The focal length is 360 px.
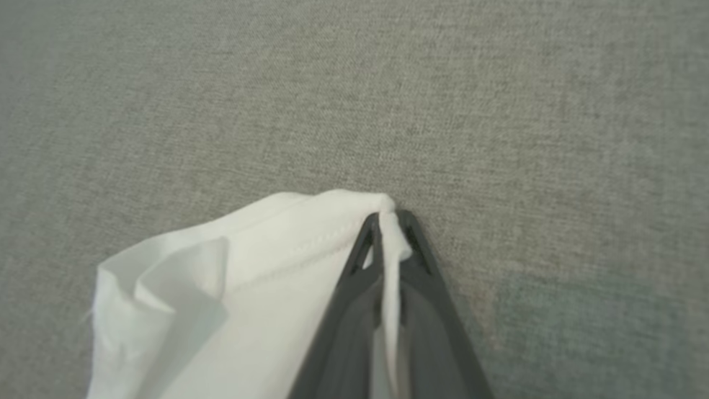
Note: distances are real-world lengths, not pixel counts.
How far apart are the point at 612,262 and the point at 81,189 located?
0.177 m

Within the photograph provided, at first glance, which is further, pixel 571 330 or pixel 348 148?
pixel 348 148

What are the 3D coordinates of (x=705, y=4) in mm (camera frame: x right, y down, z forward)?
(102, -57, 92)

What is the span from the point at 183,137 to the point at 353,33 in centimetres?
7.2

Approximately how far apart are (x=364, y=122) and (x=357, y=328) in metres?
0.065

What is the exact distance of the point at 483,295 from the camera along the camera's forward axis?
8.6 cm

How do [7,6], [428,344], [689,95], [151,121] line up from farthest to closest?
[7,6] > [151,121] > [689,95] > [428,344]

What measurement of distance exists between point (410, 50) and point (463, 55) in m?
0.018

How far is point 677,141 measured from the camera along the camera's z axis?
83 millimetres

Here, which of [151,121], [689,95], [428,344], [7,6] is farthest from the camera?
[7,6]

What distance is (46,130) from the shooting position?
6.36 inches

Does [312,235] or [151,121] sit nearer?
[312,235]

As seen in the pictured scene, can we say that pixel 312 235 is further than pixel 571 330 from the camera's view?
Yes

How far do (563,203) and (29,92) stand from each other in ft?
0.780

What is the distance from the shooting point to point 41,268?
135 mm

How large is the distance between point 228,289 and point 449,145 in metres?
0.076

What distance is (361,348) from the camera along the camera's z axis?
66mm

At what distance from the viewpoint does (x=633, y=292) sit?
0.251ft

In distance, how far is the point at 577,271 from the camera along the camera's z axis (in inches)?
3.20

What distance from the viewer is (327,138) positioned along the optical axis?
0.113 metres

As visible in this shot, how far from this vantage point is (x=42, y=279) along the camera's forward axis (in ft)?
0.438

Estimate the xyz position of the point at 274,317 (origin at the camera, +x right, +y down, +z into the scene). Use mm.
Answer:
(-21, 32, 99)

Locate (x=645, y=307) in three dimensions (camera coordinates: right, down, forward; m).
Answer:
(0.065, 0.024, 0.075)
